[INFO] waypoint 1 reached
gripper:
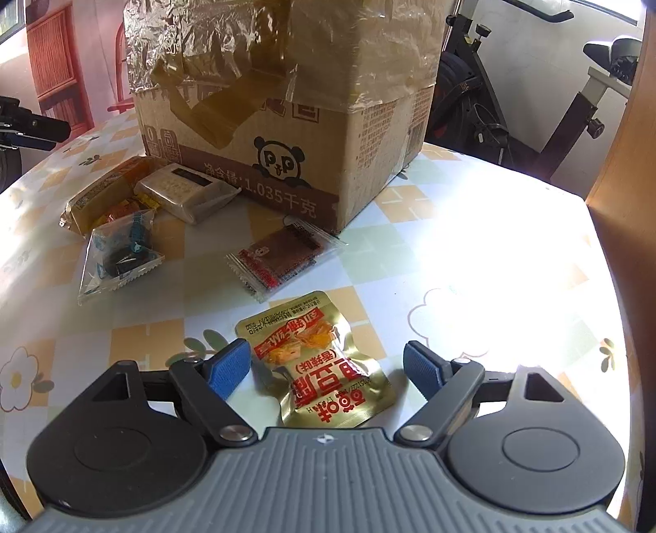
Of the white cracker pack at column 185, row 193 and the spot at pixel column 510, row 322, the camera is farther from the white cracker pack at column 185, row 193.
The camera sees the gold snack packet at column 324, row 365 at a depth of 130 millimetres.
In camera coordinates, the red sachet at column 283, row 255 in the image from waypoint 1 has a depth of 213 millimetres.
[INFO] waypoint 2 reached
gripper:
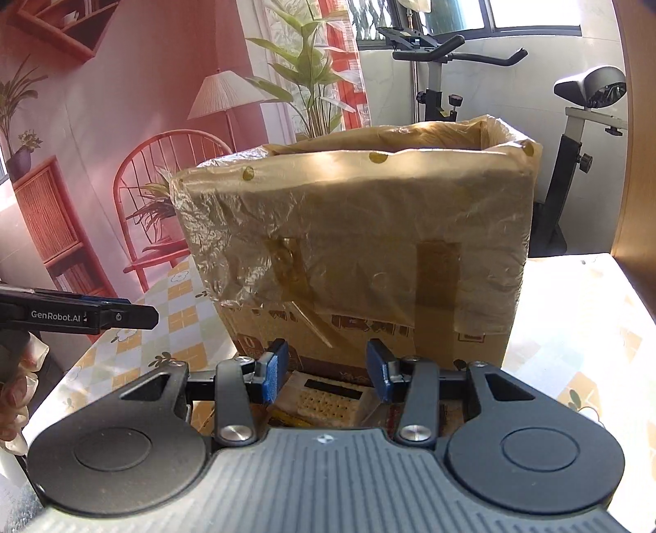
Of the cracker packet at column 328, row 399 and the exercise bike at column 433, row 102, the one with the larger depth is the exercise bike.
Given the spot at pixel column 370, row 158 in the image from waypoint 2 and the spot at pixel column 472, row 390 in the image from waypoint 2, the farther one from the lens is the spot at pixel column 370, row 158 in the image from waypoint 2.
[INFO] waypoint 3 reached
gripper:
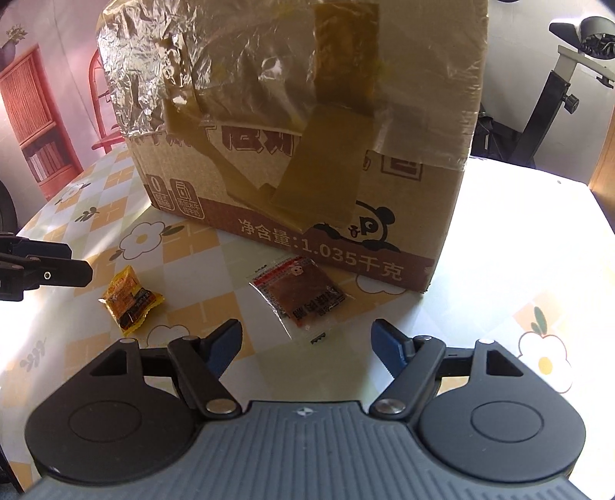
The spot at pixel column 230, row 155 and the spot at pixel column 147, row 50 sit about 103 millimetres from each other.
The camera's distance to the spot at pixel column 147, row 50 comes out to 136 millimetres.
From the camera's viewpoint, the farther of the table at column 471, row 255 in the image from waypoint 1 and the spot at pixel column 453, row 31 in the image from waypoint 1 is the spot at pixel column 453, row 31 in the image from waypoint 1.
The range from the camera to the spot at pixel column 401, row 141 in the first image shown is 256 millimetres.
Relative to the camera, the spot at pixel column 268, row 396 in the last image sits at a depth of 146 millimetres.
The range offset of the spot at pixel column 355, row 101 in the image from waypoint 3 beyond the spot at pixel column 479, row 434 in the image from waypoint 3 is 71 millimetres.
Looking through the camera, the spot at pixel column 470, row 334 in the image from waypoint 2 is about 198 millimetres away.
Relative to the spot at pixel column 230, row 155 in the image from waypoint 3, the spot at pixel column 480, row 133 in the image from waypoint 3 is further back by 512 millimetres.
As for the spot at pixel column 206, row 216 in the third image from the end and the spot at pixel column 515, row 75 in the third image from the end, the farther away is the spot at pixel column 515, row 75 in the third image from the end.
